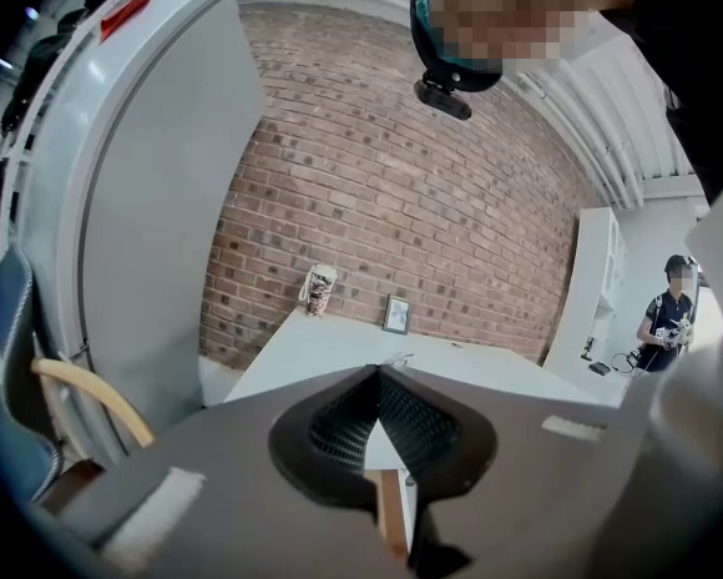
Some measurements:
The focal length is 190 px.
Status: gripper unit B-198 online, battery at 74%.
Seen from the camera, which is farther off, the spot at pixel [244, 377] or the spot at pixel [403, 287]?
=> The spot at pixel [403, 287].
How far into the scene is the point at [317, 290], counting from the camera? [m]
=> 0.623 metres.
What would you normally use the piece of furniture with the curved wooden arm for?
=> Sitting on.
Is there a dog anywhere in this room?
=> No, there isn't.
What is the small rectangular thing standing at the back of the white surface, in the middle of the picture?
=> It looks like a small picture frame with a dark border.
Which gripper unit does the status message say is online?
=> The gripper unit that is online is B-198.
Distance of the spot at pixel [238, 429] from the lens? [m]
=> 0.046 metres.
